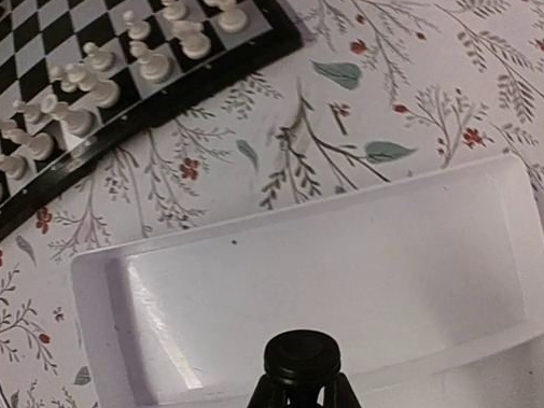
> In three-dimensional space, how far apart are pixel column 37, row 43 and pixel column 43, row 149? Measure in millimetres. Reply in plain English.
Straight-line distance, pixel column 37, row 43 to pixel column 43, row 149: 108 millimeters.
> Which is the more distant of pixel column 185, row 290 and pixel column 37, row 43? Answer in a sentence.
Of pixel column 185, row 290 and pixel column 37, row 43, the one farther from the camera is pixel column 37, row 43.
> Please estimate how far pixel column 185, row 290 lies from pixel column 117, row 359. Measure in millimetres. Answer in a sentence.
Measured point to point, pixel column 185, row 290 and pixel column 117, row 359 are 68 millimeters apart.
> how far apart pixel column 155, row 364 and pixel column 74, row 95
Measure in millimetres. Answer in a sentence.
Taking depth into account, pixel column 155, row 364 and pixel column 74, row 95 are 191 millimeters apart.
